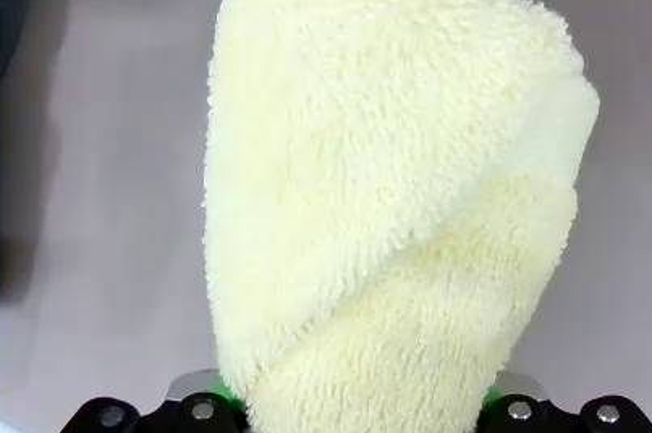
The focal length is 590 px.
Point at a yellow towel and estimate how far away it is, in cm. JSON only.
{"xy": [402, 105], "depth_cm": 9.3}
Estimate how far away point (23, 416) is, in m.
0.252
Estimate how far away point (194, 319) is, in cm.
21.2
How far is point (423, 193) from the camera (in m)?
0.093
